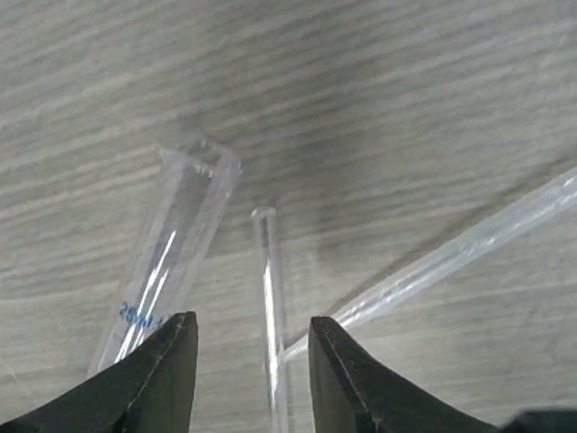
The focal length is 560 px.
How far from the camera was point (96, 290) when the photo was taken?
0.184 meters

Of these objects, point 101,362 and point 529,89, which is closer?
point 529,89

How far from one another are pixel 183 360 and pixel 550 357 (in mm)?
115

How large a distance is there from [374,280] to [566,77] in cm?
7.2

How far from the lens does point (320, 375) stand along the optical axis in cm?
11.5

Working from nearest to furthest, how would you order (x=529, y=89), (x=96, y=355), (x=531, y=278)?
(x=529, y=89)
(x=531, y=278)
(x=96, y=355)

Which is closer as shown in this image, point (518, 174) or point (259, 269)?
point (518, 174)

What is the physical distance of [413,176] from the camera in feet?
0.491

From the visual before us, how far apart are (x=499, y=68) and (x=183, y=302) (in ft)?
0.374

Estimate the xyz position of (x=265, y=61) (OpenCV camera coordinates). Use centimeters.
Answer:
(-0.6, -3.9, 14.2)

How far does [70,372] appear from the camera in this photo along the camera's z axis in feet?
0.669

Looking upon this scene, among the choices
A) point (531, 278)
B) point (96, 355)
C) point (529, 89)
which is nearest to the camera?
point (529, 89)

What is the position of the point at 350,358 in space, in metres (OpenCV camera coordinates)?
(0.012, 0.027, 0.106)

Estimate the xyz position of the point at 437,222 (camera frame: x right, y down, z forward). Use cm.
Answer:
(4.1, 0.2, 15.5)

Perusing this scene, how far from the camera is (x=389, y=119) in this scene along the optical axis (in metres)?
0.144

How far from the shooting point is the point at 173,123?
15.3cm

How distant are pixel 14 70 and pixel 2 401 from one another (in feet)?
0.460

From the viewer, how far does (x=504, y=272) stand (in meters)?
0.158

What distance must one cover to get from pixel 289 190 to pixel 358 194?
1.9 centimetres

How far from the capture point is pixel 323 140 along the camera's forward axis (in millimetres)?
149

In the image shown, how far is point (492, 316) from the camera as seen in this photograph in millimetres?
165

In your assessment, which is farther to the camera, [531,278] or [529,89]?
[531,278]

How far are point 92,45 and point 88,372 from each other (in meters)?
0.120
